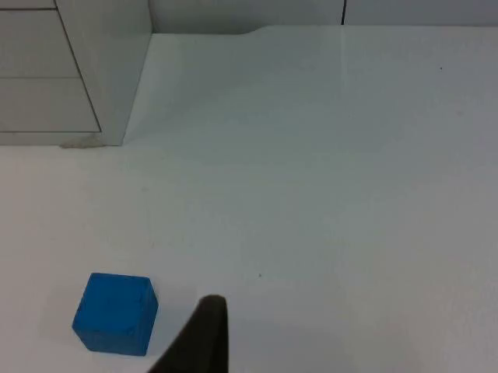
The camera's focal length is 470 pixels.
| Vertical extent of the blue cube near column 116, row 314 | 48 millimeters |
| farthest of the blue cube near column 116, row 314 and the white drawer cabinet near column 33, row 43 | The white drawer cabinet |
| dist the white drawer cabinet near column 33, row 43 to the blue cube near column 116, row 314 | 270 millimeters |
